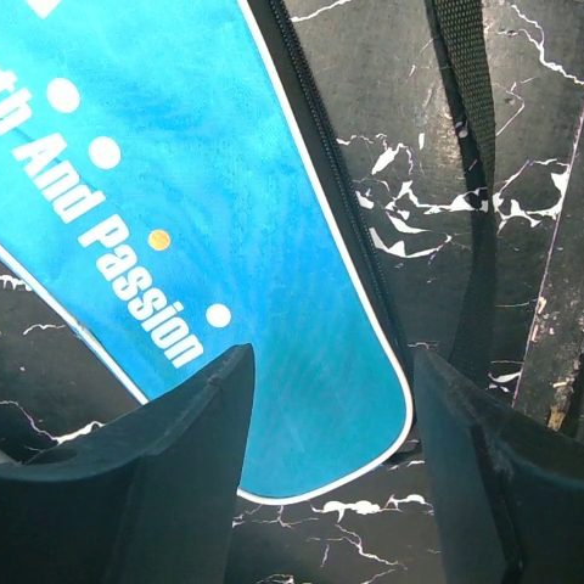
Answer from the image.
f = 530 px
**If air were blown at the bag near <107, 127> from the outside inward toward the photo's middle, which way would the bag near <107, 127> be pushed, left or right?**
right

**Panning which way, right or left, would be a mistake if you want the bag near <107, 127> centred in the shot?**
right

